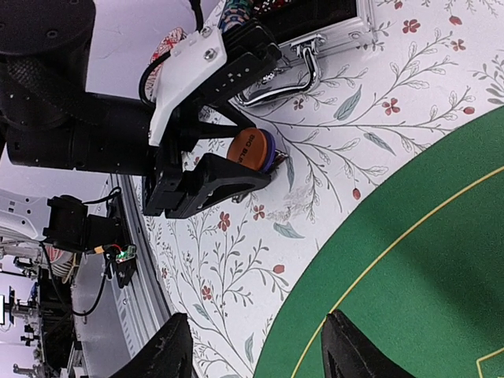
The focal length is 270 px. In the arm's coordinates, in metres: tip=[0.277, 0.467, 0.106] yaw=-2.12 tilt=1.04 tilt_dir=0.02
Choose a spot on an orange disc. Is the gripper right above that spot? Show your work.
Orange disc: pixel (247, 150)
Where the gripper would land: (352, 303)
Offset right in the picture ≈ -0.070 m
Offset up in the picture ≈ 0.130 m
Picture right, in the arm's axes = (cos(yaw), sin(yaw)) = (cos(-2.12), sin(-2.12)) = (-0.522, -0.853)
Picture up, in the arm's axes = (-sin(yaw), cos(yaw)) = (0.853, -0.522)
Move = offset right × picture right + offset up × picture up = -0.070 × (-0.522, -0.853) + 0.130 × (0.853, -0.522) = (0.147, -0.008) m
Target = tip + move = (0.277, 0.467) + (0.147, -0.008) = (0.424, 0.459) m
Length of the move = √(0.147² + (-0.008)²) = 0.147 m
Lined up (within 0.02 m)? 0.147 ≥ 0.02, so no
